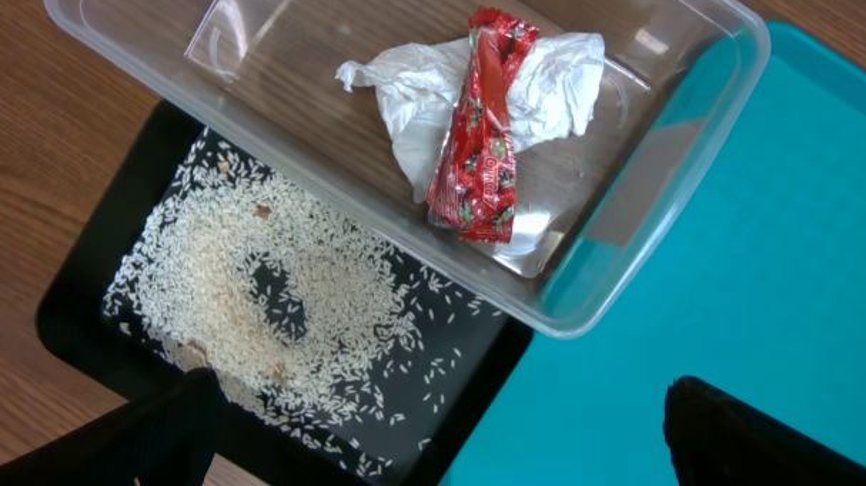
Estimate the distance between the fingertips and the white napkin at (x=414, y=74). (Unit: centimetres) 20.5 cm
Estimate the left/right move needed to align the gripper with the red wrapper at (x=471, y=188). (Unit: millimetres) Right: 14 mm
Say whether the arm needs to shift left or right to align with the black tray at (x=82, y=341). Left
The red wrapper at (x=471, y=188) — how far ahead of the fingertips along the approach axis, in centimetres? 18.1 cm
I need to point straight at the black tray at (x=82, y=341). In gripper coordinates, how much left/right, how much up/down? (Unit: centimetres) Left: 24.1 cm, down: 12.7 cm
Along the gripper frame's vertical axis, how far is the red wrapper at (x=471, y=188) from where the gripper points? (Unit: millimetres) Down: 24 mm
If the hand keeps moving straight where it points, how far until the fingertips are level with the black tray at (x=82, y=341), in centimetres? 16.9 cm
